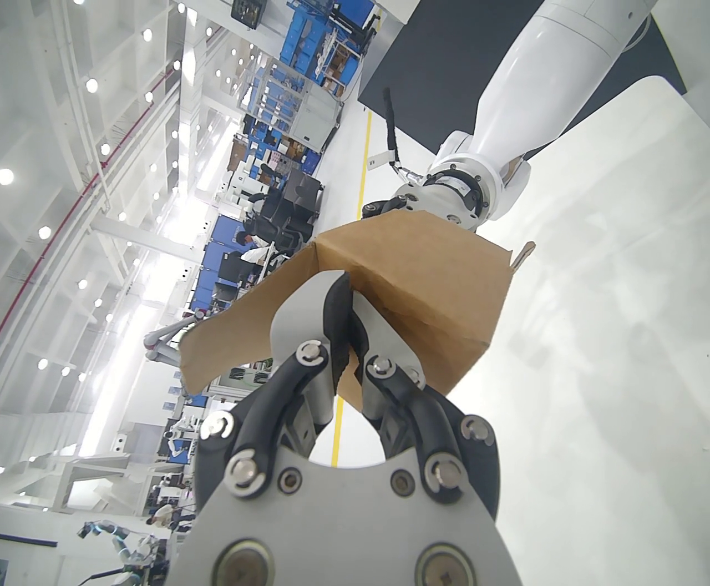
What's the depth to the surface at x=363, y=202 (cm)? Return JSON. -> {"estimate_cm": 291.7}
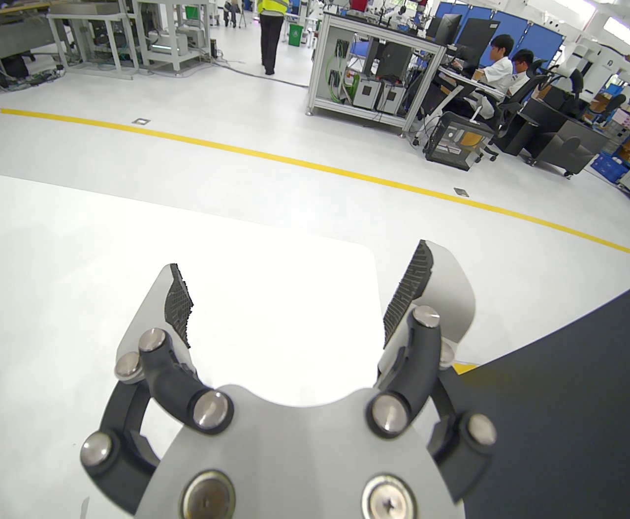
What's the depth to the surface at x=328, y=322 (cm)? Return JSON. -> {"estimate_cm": 34.1}
